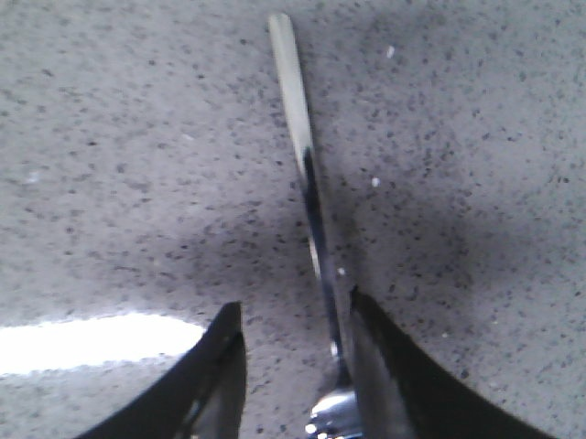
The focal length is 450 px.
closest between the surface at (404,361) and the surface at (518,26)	surface at (404,361)
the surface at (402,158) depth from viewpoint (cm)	17.9
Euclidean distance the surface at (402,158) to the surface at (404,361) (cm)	11.1
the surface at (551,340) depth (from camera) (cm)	18.5
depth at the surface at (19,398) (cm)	16.8
